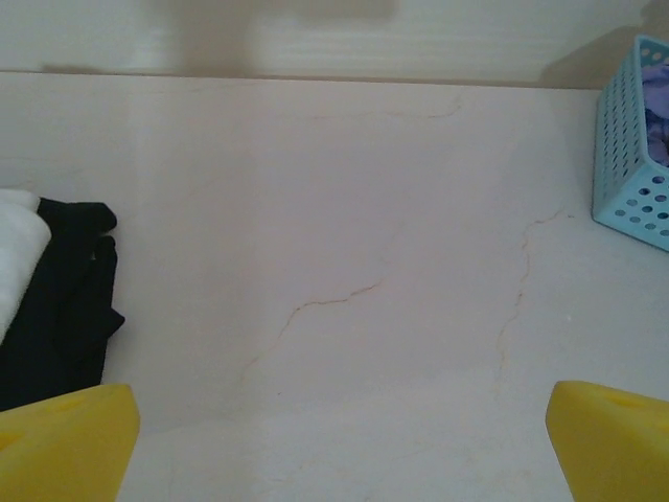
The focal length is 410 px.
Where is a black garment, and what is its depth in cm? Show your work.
Location: (54, 345)
Endpoints: (23, 299), (119, 326)
Size in the image = √((119 − 23)² + (326 − 299)²) = 100 px
Actual size ≈ 5.3 cm
Depth = focal length × actual size / size in the image = 410 × 5.3 / 100 = 21.7 cm
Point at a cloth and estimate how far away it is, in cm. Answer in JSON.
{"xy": [24, 232], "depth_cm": 22.8}
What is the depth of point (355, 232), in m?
0.353
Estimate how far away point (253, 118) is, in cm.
41.8
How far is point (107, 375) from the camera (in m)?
0.253
